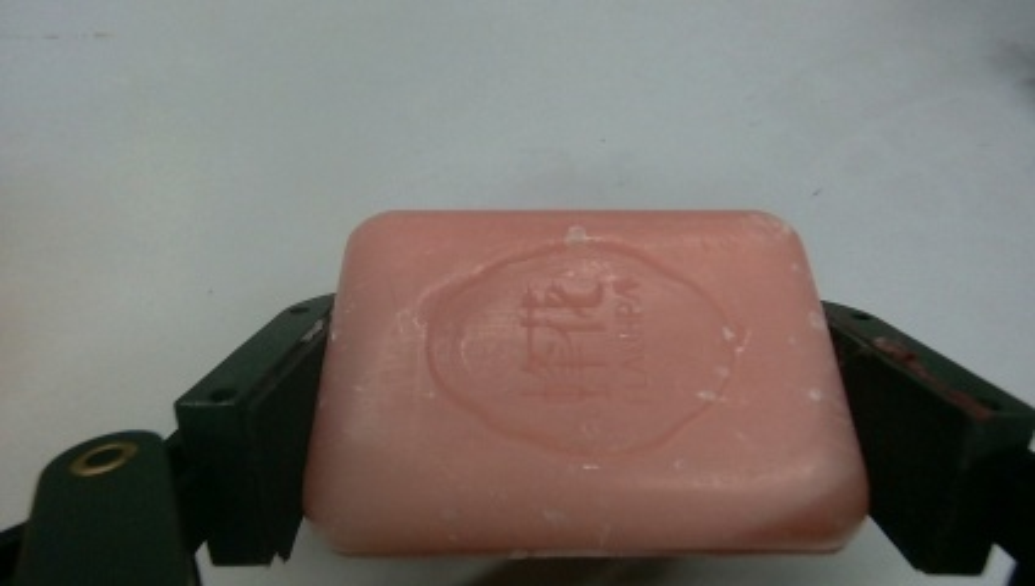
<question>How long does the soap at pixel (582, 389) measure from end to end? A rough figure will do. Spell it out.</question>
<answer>Seven centimetres.</answer>
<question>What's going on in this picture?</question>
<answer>A pink bar of soap with an oval design pressed into it sits between two dark gripper jaws, against a plain pale surface.</answer>
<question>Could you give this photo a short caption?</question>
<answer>Pink soap held between gripper jaws</answer>
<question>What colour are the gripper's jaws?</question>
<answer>Very dark green, almost black</answer>
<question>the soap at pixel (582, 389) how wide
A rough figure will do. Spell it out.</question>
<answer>Four centimetres.</answer>
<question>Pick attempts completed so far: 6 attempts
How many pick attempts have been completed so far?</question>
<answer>So far, 6 attempts have been completed.</answer>
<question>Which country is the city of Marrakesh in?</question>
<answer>Morocco</answer>
